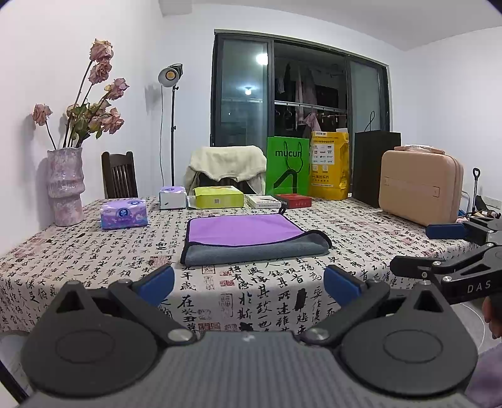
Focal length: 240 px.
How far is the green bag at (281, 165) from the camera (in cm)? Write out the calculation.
True span ≈ 19.0 cm
Edges: (266, 165), (309, 165)
Span in pixels = 309 − 266 = 43 px
Depth = focal length × true span ÷ span in pixels = 240 × 19.0 ÷ 43 = 106.0 cm
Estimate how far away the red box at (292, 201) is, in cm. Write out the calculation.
True span ≈ 11.9 cm
Edges: (280, 201), (311, 201)
Span in pixels = 311 − 280 = 31 px
Depth = focal length × true span ÷ span in pixels = 240 × 11.9 ÷ 31 = 92.1 cm
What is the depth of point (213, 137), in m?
2.343
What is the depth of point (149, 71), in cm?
175.3
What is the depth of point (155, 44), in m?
1.782
